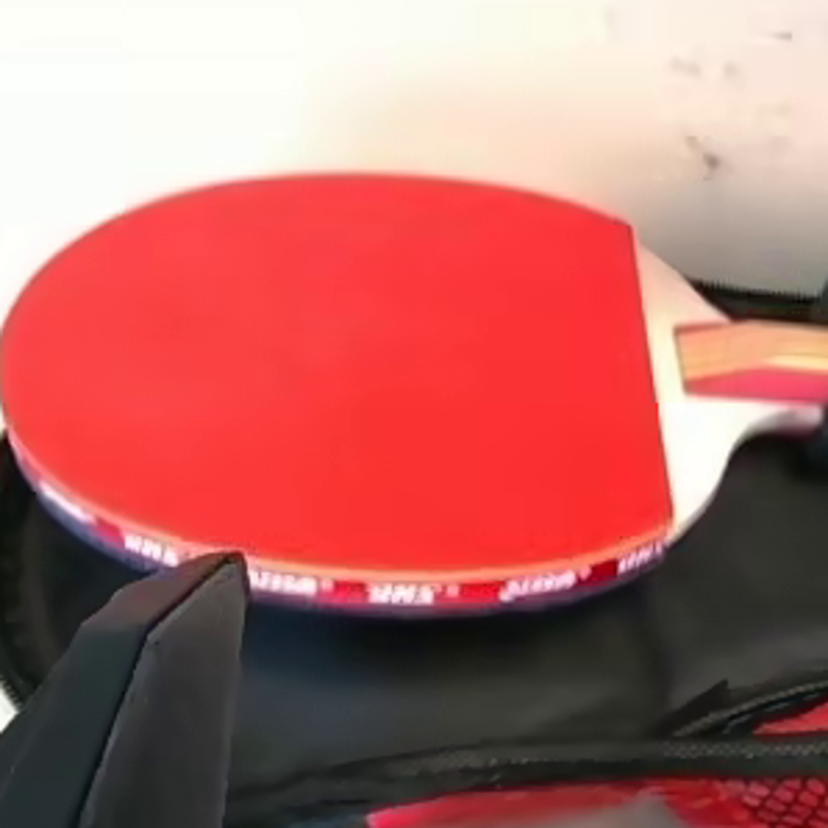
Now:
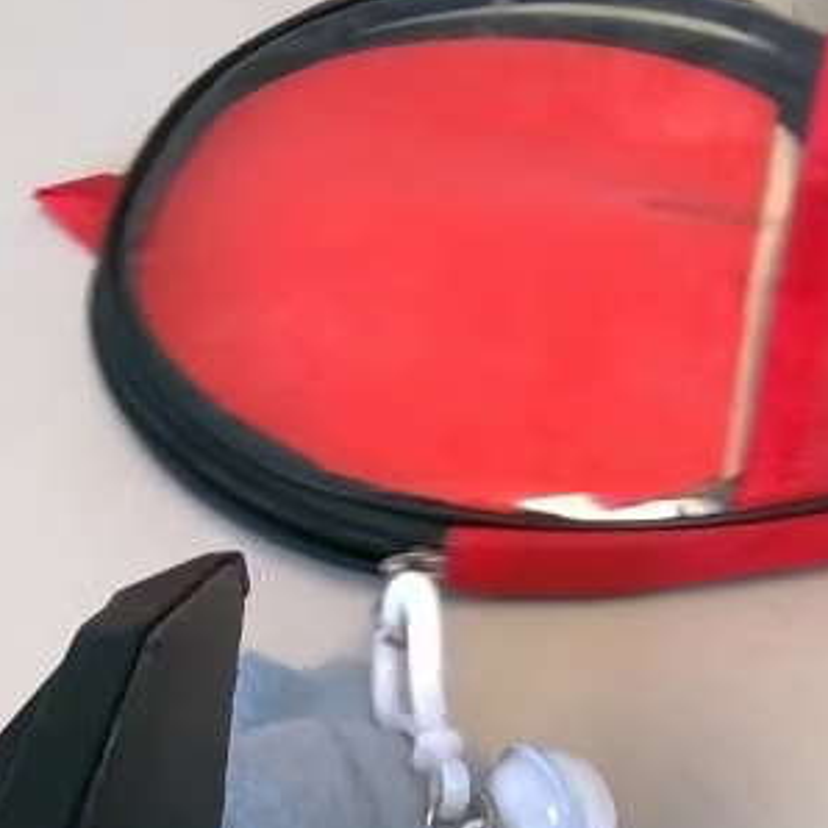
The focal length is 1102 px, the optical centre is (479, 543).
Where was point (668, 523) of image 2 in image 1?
moved
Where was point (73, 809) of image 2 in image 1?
on the gripper
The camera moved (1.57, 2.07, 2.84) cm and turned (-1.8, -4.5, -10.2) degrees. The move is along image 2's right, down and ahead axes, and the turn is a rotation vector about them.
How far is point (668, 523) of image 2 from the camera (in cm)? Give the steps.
In image 1: it moved, so can't triangulate
Depth by eye ≈ 20.4 cm
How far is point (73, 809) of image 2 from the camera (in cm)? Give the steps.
In image 1: it moves with the camera, so can't triangulate
Depth by eye ≈ 8.0 cm
